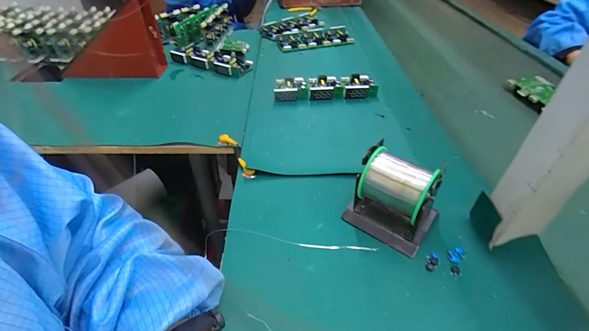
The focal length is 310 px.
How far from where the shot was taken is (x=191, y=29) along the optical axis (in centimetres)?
79.0

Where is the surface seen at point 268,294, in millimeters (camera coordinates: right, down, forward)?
(-27, 132, 316)

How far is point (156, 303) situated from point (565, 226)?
1.648 feet

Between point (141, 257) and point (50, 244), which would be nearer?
point (50, 244)

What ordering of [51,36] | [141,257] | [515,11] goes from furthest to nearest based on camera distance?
[515,11]
[51,36]
[141,257]

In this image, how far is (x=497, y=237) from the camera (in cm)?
31.8

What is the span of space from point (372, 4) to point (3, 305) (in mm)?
1117

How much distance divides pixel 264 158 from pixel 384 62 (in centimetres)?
35.7

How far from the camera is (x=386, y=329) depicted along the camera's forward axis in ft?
0.936

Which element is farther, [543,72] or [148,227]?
[543,72]

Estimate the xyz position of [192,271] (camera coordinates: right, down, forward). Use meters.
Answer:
(-0.092, 0.095, 0.276)

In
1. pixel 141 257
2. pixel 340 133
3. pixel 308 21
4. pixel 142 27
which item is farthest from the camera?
pixel 308 21

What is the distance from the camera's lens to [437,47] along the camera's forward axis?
70.0 centimetres

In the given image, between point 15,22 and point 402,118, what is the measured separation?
898mm

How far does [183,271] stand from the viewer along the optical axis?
0.274m

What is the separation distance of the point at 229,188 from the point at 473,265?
1123 mm

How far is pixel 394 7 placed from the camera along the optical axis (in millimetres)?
963

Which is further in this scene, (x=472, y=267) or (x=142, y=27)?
(x=142, y=27)

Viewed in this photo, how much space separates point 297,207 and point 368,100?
0.960ft

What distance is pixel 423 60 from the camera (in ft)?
2.355

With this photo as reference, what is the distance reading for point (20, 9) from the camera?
2.533 feet

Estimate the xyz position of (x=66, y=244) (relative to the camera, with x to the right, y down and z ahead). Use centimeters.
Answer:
(-17.6, 6.1, 23.7)

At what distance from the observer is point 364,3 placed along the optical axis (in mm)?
1057
